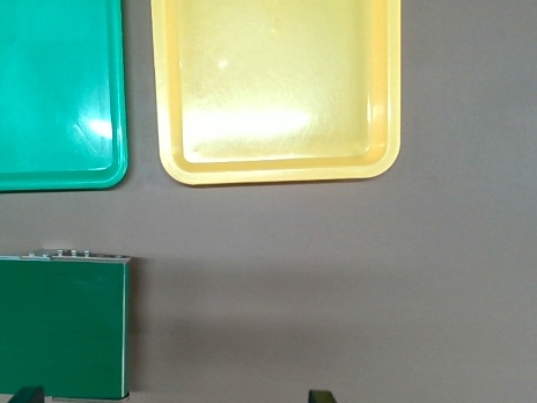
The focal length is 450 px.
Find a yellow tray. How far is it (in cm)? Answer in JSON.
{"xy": [278, 50], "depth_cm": 50.6}
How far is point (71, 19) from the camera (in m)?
0.507
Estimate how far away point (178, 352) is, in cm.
54.6
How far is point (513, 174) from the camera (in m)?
0.514
